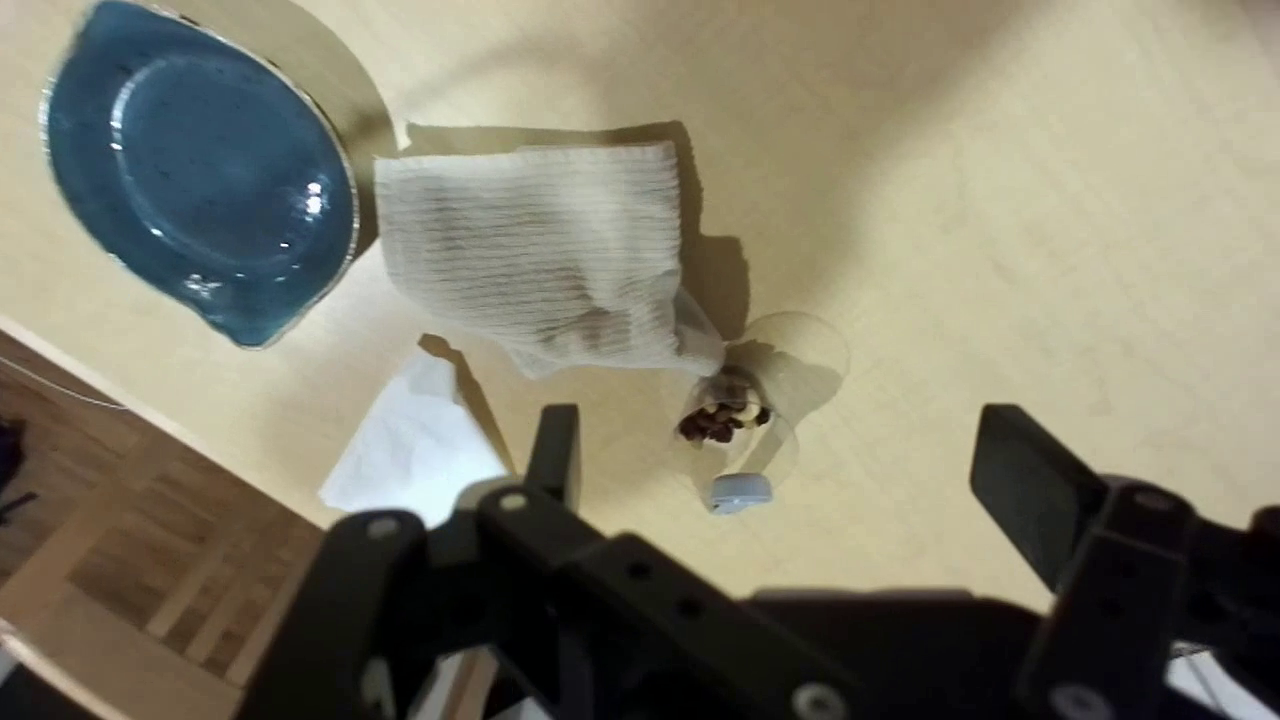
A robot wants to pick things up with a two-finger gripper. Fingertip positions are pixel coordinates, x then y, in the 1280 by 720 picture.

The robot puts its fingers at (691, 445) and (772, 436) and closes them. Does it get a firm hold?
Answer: No

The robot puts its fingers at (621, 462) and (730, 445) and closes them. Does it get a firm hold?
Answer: No

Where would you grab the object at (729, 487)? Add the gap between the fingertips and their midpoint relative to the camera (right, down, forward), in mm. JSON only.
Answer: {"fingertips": [[686, 485], [795, 467]], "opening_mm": 82, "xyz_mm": [72, 85, 546]}

